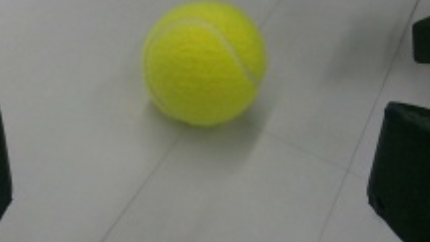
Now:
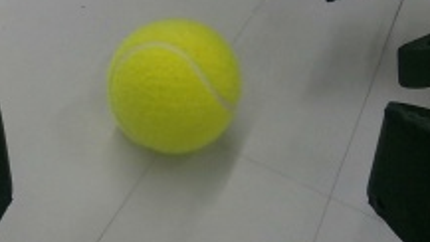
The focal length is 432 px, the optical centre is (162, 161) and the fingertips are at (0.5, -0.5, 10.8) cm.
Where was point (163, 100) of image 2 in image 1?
[195, 71]
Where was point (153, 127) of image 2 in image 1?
[185, 98]
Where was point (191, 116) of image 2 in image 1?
[220, 87]
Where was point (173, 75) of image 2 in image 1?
[205, 49]
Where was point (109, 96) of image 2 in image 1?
[144, 70]
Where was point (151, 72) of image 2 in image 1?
[185, 46]
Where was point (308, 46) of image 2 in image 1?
[328, 35]
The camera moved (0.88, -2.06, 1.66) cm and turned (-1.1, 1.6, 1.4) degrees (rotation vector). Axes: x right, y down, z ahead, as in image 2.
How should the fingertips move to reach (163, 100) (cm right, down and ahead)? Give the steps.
Same point in image 1: (195, 71)
Lens distortion: small
Corrected for the turn = (195, 71) rotated by (1.1, -1.6, -1.4) degrees = (181, 62)
Parallax in y = 62 - 100 = -38 px
Pixels from centre = 62 - 161 = -99 px
Depth = (focal length * move down - pixels from centre * move ahead) / parallax = (432 * (-2.06) - (-99) * 1.66) / (-38) = (-889.92 - (-164.34)) / (-38) = -725.58 / (-38) = 19.1 cm
Right of the camera = (x - centre x) * depth / focal length = (163 - 162) * 19.1 / 432 = 0.0 cm
Down from the camera = (y - centre y) * depth / focal length = (100 - 161) * 19.1 / 432 = -2.7 cm
Offset = (right, down, depth) - fingertips = (0.0, -2.7, 19.1) - (0.5, -0.5, 10.8) = (-0.5, -2.2, 8.3) cm
Between the fingers? no
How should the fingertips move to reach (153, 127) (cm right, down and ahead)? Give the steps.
Same point in image 1: (185, 98)
Lens distortion: small
Corrected for the turn = (185, 98) rotated by (1.1, -1.6, -1.4) degrees = (171, 89)
Parallax in y = 89 - 127 = -38 px
Pixels from centre = 89 - 161 = -72 px
Depth = (focal length * move down - pixels from centre * move ahead) / parallax = (432 * (-2.06) - (-72) * 1.66) / (-38) = (-889.92 - (-119.52)) / (-38) = -770.4 / (-38) = 20.3 cm
Right of the camera = (x - centre x) * depth / focal length = (153 - 162) * 20.3 / 432 = -0.4 cm
Down from the camera = (y - centre y) * depth / focal length = (127 - 161) * 20.3 / 432 = -1.6 cm
Offset = (right, down, depth) - fingertips = (-0.4, -1.6, 20.3) - (0.5, -0.5, 10.8) = (-0.9, -1.1, 9.5) cm
Between the fingers? no
